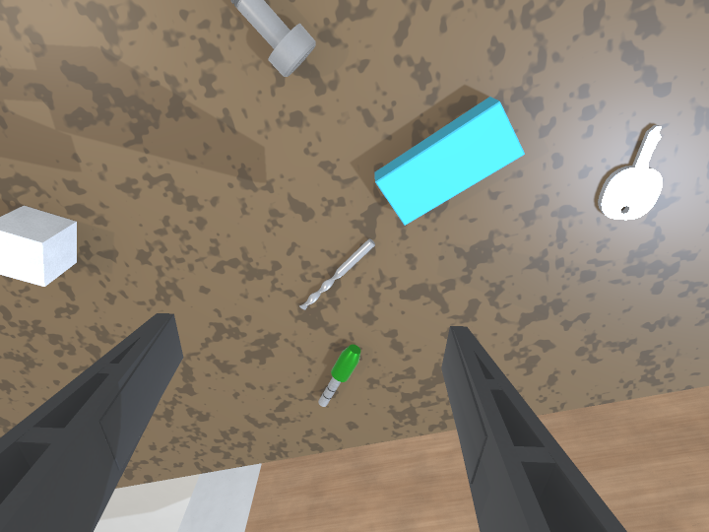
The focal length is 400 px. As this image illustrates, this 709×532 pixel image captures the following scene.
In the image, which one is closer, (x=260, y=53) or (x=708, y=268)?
(x=260, y=53)

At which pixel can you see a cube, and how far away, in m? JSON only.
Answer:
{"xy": [36, 245], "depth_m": 0.191}

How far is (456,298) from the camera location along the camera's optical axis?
0.758ft

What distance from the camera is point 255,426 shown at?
29.2 cm

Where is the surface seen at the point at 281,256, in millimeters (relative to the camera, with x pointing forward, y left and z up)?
(221, 41, 5)

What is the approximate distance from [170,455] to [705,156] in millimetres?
389

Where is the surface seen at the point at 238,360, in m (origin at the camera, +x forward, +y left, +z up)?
(0.260, 0.076, -0.061)

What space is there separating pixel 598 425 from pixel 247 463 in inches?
22.54

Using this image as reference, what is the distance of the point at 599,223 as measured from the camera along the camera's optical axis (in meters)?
0.206

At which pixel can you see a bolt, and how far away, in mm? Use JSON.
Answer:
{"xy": [278, 35], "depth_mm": 156}

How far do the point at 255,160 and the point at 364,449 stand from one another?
652mm

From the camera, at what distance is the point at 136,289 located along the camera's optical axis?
0.235m

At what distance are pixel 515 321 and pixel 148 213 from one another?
0.709 feet

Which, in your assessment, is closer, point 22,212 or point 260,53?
point 260,53

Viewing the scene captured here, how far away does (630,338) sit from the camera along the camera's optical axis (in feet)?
0.794

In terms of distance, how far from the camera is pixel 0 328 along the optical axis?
253 millimetres

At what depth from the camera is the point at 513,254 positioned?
0.216 m

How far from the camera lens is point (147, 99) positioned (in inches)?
7.18

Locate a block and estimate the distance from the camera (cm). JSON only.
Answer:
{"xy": [449, 161], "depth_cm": 17.6}

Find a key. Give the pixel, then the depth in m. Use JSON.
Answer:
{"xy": [633, 183], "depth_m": 0.192}

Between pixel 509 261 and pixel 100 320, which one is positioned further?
pixel 100 320

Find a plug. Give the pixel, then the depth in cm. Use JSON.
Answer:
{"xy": [341, 371], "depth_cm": 24.6}
